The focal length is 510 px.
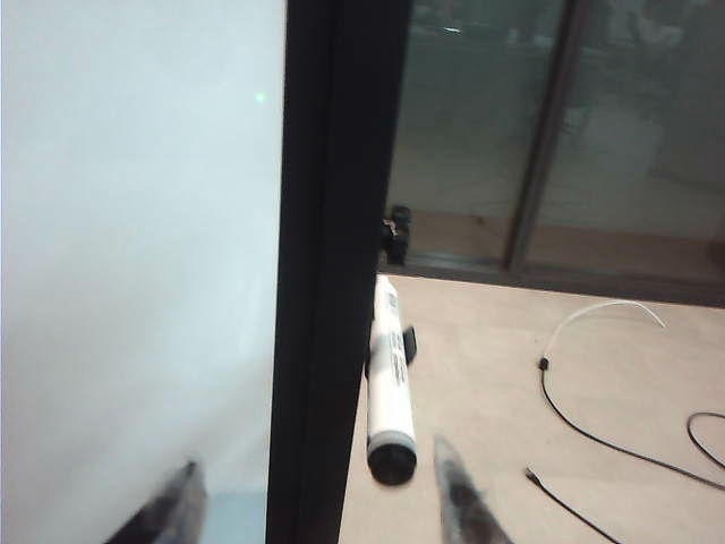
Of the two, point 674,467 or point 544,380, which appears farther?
point 544,380

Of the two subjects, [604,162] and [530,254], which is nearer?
[604,162]

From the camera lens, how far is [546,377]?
1.594 m

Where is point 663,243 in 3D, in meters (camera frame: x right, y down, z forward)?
(1.157, -0.108, 2.036)

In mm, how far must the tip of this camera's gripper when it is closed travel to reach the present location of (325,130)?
99

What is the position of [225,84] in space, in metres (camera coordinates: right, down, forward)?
(-0.044, -0.057, 0.159)

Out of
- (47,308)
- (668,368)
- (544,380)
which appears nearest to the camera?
(47,308)

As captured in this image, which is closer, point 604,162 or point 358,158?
point 358,158

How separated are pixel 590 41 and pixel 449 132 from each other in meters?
0.525

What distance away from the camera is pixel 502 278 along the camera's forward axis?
208.4cm

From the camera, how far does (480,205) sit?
6.488 feet

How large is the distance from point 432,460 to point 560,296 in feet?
3.636

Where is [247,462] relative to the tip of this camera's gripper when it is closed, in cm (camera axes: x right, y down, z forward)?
(-4.7, 5.1, 14.1)

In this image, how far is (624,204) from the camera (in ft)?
6.422

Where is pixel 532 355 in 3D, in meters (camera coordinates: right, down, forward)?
(0.538, 0.278, 1.693)

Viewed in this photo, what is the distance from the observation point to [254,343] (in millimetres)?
206

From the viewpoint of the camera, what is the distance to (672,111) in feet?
5.867

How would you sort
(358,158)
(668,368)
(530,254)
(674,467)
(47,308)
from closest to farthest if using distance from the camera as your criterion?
(358,158) → (47,308) → (674,467) → (668,368) → (530,254)

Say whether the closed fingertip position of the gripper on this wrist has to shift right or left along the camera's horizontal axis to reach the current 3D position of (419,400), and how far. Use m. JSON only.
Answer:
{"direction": "right", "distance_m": 0.149}

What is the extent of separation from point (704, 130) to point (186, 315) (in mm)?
2109

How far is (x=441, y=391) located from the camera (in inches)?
58.02

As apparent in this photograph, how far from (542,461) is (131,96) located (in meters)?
1.337

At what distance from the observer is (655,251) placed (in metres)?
2.053

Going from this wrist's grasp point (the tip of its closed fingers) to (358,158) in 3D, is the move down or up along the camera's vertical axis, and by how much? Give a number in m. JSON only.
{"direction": "up", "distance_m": 0.071}

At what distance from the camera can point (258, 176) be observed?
0.173m

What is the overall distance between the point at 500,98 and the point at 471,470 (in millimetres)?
1225

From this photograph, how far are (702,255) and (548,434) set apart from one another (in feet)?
3.945
